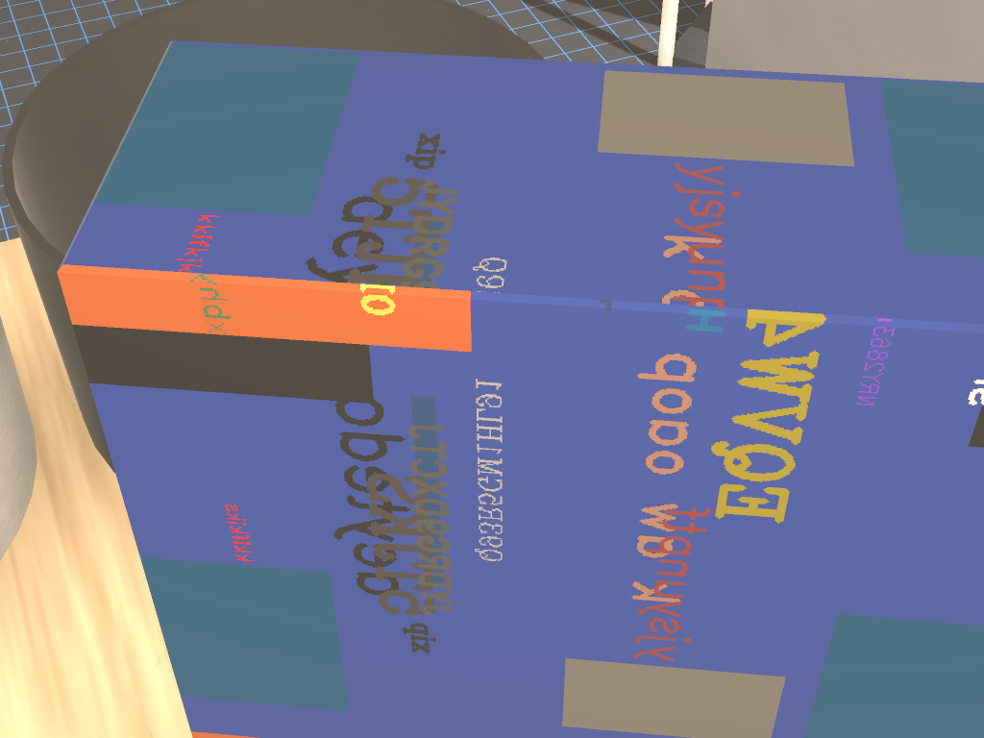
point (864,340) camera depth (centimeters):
19
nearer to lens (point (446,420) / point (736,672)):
point (446,420)
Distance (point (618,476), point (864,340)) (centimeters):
4
